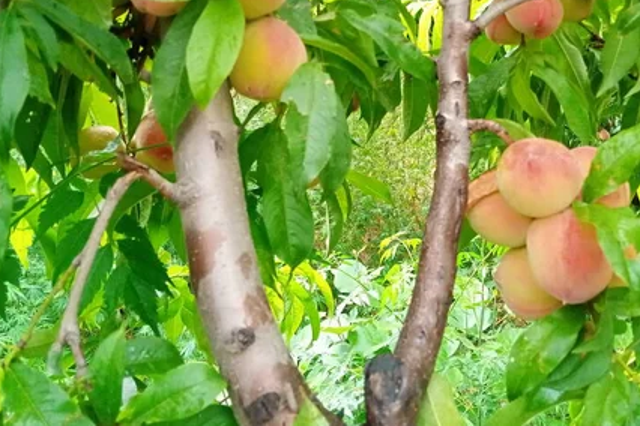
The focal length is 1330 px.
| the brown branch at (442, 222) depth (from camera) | 978 mm |
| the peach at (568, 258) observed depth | 940 mm |
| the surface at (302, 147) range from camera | 967 mm |
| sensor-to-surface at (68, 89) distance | 1134 mm |
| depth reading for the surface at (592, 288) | 956 mm |
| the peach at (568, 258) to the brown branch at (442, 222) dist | 97 mm |
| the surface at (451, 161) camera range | 996 mm |
